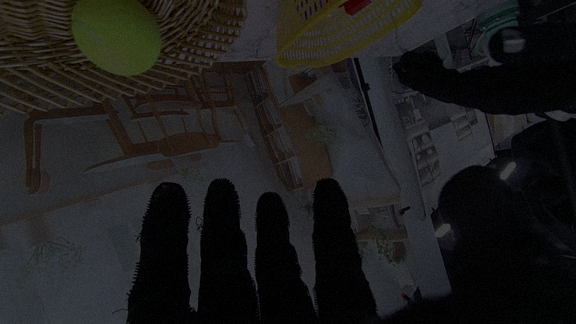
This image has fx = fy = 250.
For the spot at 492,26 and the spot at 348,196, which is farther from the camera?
The spot at 348,196 is the more distant one.
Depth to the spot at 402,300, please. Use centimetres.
The camera is 117.5 cm from the spot at 402,300.
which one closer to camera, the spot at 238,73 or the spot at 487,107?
The spot at 487,107 is nearer.
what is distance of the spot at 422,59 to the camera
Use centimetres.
Close to 20.6 cm.
